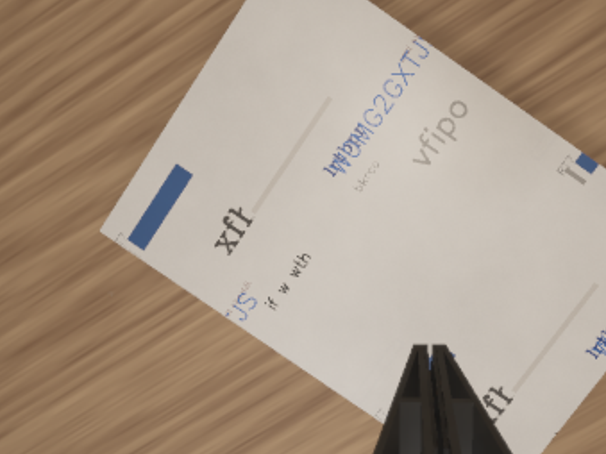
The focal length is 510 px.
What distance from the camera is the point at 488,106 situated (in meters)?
0.176

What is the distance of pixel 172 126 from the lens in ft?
0.674

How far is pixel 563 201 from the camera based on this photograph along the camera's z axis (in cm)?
17.7

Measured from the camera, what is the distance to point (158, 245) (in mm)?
217

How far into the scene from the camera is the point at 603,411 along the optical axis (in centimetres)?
20.0

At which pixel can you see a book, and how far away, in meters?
(394,213), 0.193 meters

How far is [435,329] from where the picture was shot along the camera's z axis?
199 millimetres

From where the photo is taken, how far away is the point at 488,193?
0.183m

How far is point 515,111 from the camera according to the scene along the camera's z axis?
0.572 feet
